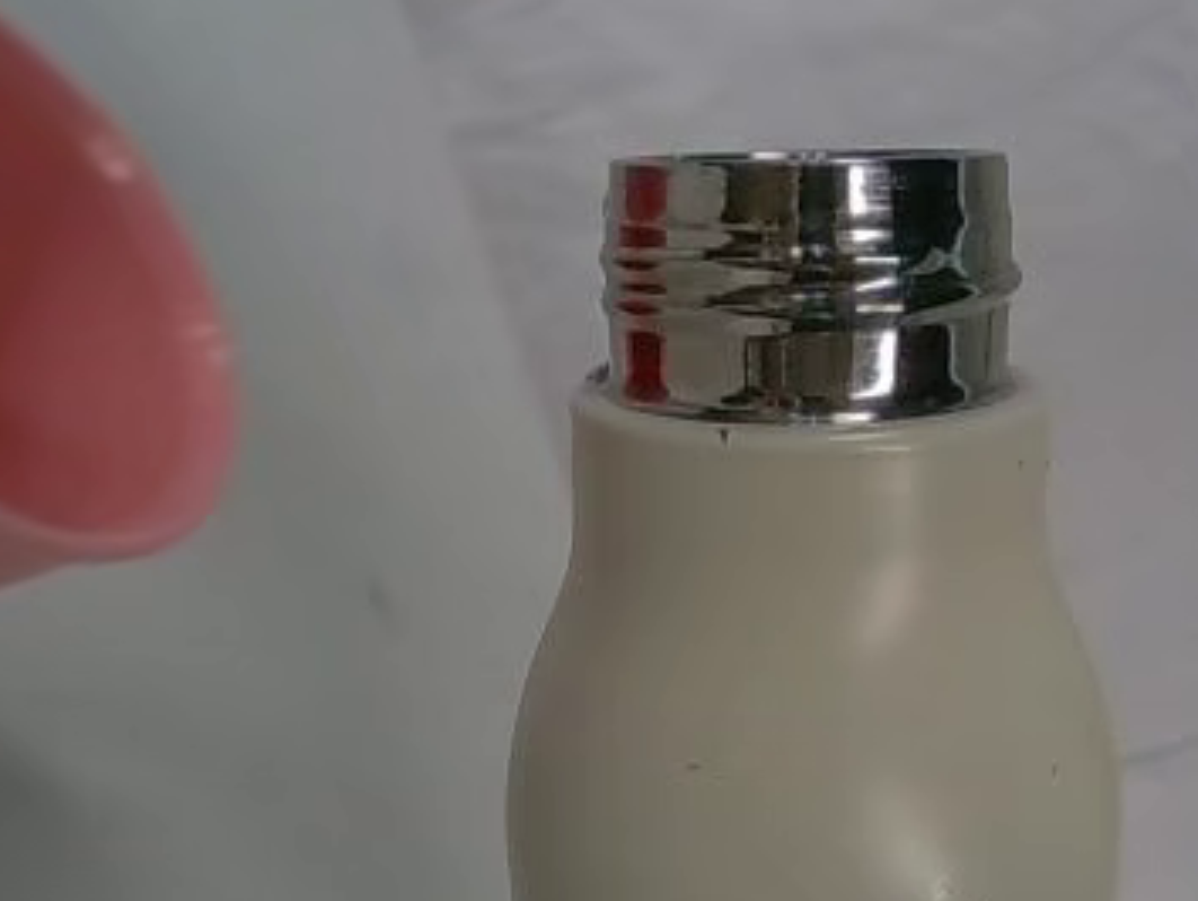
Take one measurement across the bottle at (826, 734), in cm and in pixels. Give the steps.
Actual size ≈ 6.1 cm
Edge pixels: (514, 753), (1105, 718)
Size in pixels = √((1105 - 514)² + (753 - 718)²) = 592 px
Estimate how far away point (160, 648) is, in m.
0.267
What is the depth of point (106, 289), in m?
0.166
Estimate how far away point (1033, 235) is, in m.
0.532
